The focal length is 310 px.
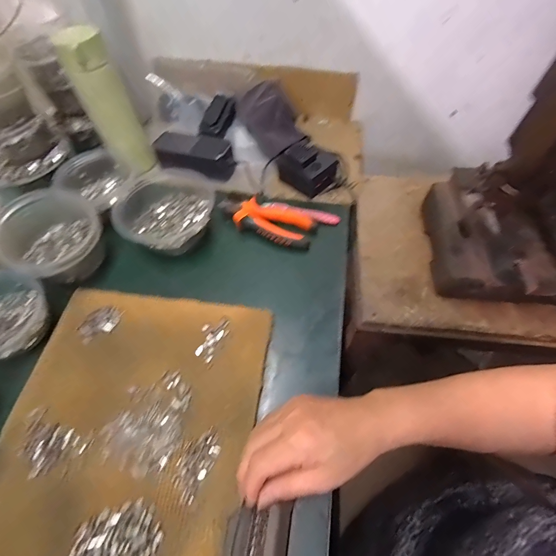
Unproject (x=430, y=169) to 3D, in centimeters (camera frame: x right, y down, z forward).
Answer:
(32.4, -23.1, 65.5)

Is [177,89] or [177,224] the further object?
[177,89]

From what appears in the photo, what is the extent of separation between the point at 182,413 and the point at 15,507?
182 mm

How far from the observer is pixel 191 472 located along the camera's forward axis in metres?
0.300

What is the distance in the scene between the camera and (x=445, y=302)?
1.411ft

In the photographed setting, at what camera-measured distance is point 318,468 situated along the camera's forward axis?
25.3cm

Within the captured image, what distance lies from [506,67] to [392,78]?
0.570 ft

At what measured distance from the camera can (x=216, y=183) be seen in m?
0.530

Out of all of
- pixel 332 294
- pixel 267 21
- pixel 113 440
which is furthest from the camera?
pixel 267 21

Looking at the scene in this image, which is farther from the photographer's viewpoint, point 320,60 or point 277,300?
point 320,60

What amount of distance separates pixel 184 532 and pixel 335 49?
0.699 metres

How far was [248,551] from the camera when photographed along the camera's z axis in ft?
0.862

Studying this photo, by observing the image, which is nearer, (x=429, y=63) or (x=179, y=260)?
(x=179, y=260)

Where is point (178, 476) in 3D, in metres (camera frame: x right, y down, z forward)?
(-0.096, 0.192, 0.297)

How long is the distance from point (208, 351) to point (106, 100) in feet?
1.263

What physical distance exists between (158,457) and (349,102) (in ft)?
2.107

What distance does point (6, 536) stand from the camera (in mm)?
300

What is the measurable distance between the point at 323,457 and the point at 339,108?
1.968ft

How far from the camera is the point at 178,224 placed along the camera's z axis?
1.549 ft

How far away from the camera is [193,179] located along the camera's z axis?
52.8 cm

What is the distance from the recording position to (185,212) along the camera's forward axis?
47.9 cm

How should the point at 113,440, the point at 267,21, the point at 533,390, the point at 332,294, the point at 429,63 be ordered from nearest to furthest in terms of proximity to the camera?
the point at 533,390, the point at 113,440, the point at 332,294, the point at 267,21, the point at 429,63

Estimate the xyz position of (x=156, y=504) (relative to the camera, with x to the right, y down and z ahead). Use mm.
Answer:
(-114, 211, 287)
